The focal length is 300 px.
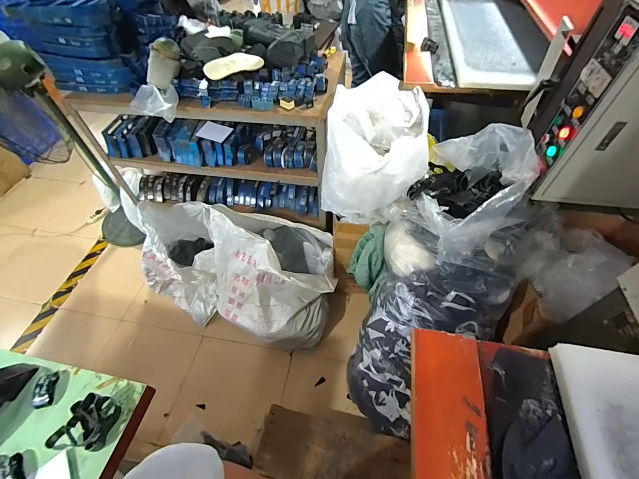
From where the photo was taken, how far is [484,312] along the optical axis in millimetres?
1034

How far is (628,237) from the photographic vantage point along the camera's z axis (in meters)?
1.22

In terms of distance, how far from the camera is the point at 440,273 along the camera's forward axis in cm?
100.5

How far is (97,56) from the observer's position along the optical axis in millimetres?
1158

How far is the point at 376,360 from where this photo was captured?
3.951 feet

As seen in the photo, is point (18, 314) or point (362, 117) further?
point (18, 314)

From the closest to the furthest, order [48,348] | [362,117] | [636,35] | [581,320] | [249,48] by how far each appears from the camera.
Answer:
[636,35] → [581,320] → [362,117] → [249,48] → [48,348]

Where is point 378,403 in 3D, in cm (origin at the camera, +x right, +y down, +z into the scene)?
(23.6, 66.1, 122.2)

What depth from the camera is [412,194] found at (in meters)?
1.15

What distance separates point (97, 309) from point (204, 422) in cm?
85.1

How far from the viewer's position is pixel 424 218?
1.02m

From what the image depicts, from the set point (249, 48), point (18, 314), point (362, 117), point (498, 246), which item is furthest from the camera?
point (18, 314)

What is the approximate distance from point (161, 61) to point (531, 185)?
1.34 metres

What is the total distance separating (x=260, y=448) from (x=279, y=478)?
0.13 meters

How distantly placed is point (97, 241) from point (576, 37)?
8.166 feet

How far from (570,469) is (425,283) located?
61.5cm

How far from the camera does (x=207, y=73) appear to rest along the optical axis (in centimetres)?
108.7

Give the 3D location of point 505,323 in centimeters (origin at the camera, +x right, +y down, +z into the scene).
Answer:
(70.8, 31.9, 115.2)

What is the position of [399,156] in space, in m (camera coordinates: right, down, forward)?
(0.274, -0.283, 1.038)

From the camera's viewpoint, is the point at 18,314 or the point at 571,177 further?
the point at 18,314

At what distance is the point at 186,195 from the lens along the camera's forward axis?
5.328ft

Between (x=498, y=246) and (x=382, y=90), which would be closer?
(x=498, y=246)

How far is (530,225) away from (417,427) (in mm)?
989
